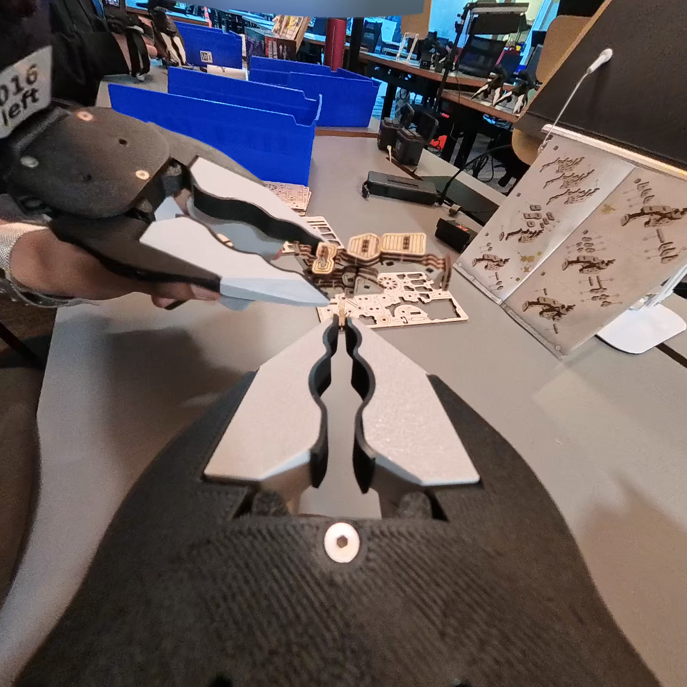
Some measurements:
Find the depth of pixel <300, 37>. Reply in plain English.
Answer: The camera is separated from pixel <300, 37> by 91.4 cm.
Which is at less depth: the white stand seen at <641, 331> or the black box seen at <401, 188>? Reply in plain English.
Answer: Between the white stand seen at <641, 331> and the black box seen at <401, 188>, the one more in the foreground is the white stand.
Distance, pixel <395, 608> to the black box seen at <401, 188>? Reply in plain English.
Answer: Taking depth into account, pixel <395, 608> and the black box seen at <401, 188> are 57.8 cm apart.
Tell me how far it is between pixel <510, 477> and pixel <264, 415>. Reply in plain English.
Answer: A string stretched from pixel <510, 477> to pixel <264, 415> would measure 6.2 cm.
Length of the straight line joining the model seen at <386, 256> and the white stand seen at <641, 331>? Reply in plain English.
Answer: The distance of the model seen at <386, 256> from the white stand seen at <641, 331> is about 39.7 cm.
